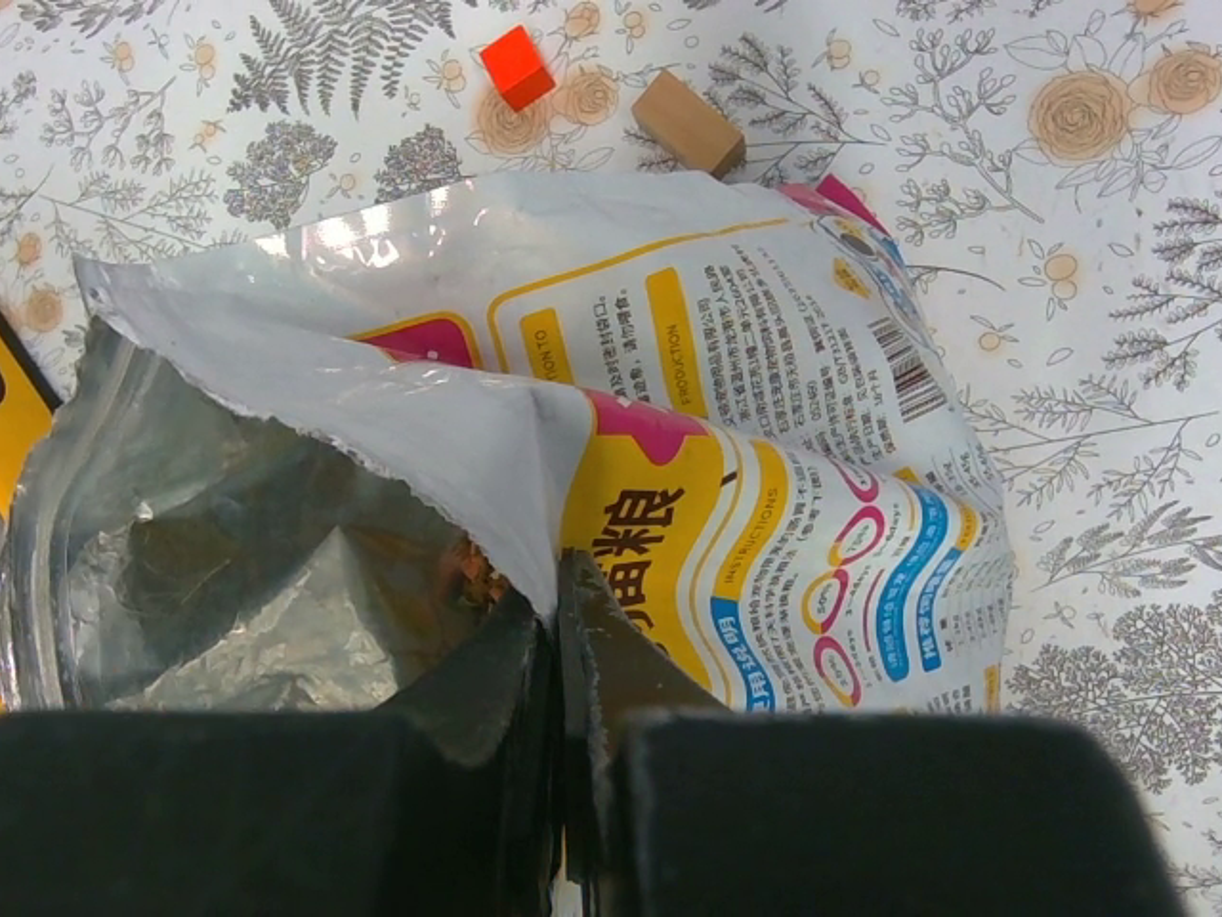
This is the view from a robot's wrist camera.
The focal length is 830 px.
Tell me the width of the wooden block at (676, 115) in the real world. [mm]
27 millimeters

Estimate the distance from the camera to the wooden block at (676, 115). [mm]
379 millimeters

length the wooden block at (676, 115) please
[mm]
53 millimeters

